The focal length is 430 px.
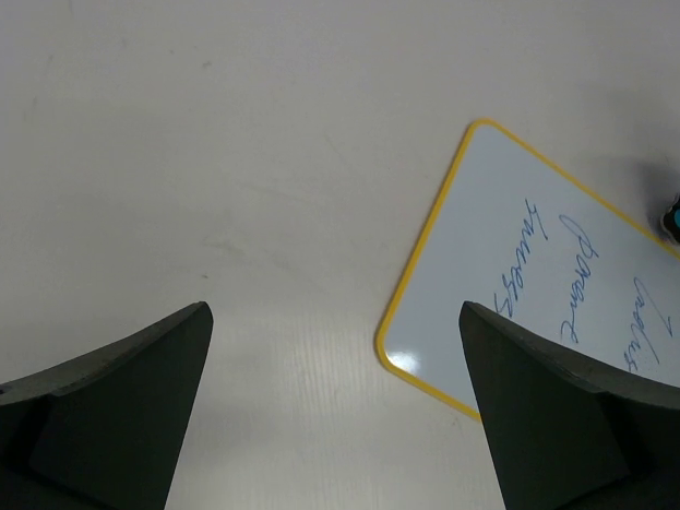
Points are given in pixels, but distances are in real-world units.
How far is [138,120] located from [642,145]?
53.6 centimetres

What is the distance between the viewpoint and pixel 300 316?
0.330 meters

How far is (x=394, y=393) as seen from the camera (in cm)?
33.9

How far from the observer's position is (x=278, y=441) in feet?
1.001

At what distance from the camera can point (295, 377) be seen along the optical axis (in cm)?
31.9

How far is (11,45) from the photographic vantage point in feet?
1.037

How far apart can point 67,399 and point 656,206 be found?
1.905 ft

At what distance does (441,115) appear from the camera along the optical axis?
41.9cm

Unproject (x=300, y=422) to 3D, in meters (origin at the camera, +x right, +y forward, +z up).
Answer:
(-0.029, 0.313, -0.123)

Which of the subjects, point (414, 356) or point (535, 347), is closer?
point (535, 347)

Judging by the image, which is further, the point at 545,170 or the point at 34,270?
the point at 545,170

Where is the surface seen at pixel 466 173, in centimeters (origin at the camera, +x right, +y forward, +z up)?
(12.1, 41.2, 7.8)

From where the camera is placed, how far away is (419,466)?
1.084 feet

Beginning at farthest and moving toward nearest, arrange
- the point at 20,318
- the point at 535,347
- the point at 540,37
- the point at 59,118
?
the point at 540,37 → the point at 59,118 → the point at 20,318 → the point at 535,347

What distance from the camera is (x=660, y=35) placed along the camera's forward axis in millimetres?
559

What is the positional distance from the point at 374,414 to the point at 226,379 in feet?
0.383

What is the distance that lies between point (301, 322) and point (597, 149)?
0.387m

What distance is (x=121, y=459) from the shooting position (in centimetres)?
8.9

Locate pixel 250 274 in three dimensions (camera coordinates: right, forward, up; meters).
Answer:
(-0.068, 0.327, -0.015)

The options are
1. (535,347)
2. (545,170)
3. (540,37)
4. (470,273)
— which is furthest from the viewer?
(540,37)

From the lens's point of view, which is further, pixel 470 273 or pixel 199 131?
pixel 470 273

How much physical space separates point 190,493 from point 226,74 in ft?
1.053
